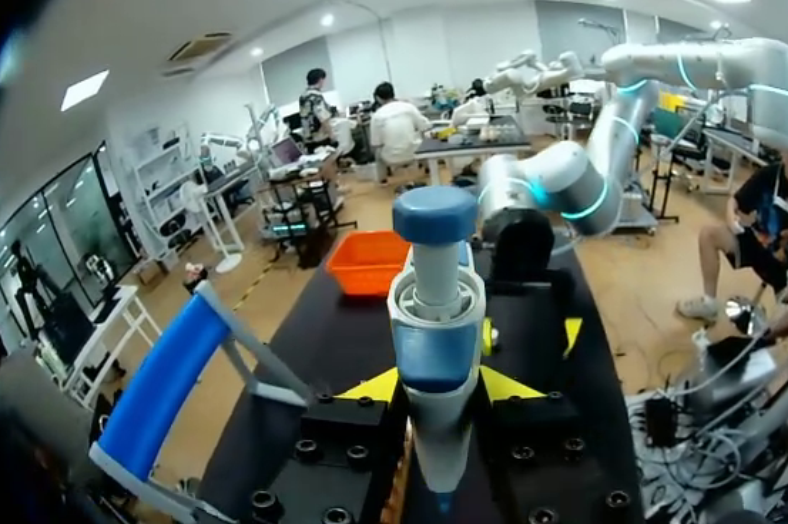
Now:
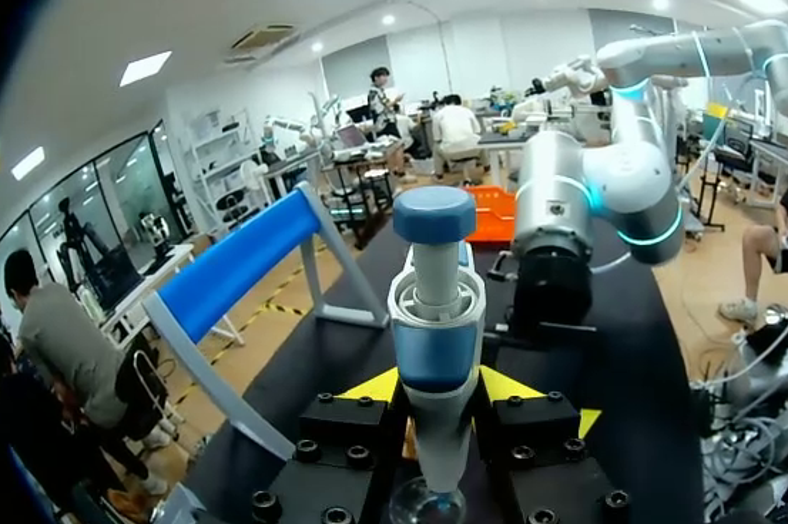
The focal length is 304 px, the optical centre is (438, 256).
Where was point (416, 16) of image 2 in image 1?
[356, 15]
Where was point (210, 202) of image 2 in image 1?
[155, 225]
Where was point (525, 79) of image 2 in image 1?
[466, 74]
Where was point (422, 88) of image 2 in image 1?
[362, 89]
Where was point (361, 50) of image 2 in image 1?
[300, 52]
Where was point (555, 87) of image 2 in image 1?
[496, 89]
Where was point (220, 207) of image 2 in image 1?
[163, 233]
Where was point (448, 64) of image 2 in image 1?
[388, 63]
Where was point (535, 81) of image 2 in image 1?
[476, 83]
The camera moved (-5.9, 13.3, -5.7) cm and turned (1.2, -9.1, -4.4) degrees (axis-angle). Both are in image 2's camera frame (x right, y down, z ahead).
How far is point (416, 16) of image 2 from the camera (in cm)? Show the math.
Match in image 1: (356, 15)
Lens distortion: too large to triangulate
Estimated depth: about 371.1 cm
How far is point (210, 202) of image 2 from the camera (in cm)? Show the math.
Match in image 1: (155, 225)
Lens distortion: too large to triangulate
Estimated depth: about 332.1 cm
